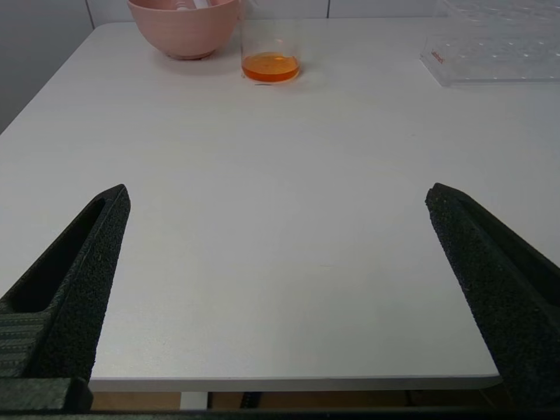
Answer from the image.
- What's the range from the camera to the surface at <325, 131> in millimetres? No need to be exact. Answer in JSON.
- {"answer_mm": 384}
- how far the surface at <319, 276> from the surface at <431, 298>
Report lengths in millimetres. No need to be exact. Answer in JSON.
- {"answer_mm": 74}
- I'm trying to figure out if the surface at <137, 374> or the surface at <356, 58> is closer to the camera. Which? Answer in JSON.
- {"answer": "surface at <137, 374>"}
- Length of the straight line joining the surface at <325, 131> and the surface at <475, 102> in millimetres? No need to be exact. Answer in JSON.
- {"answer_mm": 178}
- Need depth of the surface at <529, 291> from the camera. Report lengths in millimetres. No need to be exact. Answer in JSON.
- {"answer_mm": 81}
